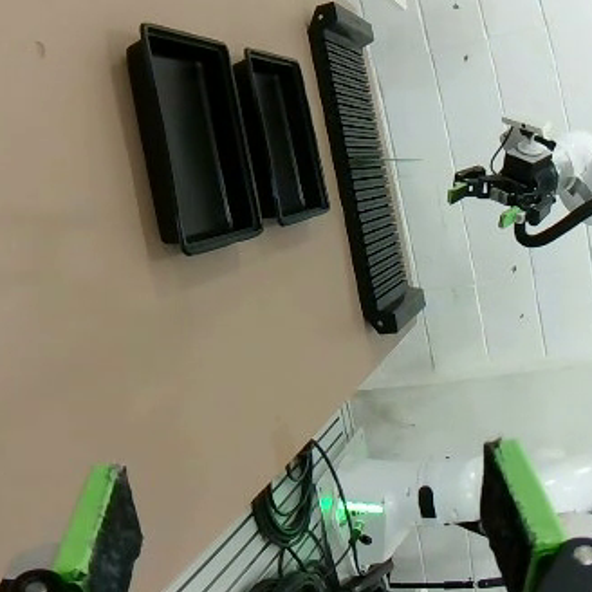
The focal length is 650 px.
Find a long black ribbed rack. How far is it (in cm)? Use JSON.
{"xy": [338, 35], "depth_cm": 90.7}
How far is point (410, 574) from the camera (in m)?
2.26
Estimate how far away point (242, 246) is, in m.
0.64
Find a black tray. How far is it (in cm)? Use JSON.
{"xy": [177, 71], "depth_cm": 56.6}
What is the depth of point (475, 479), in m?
1.00
